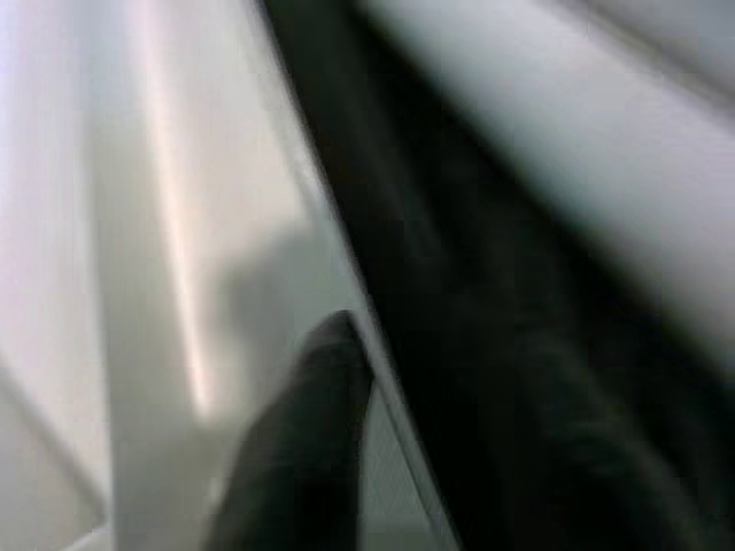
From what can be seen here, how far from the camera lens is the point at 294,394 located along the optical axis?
6.9cm

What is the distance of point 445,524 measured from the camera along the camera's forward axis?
8.0cm

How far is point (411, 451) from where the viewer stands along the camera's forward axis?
87 mm

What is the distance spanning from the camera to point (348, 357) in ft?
0.254

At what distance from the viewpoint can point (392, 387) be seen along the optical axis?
0.291 ft

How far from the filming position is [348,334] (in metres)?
0.082

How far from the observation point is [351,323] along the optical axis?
0.084 metres

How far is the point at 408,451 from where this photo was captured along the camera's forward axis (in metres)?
0.088
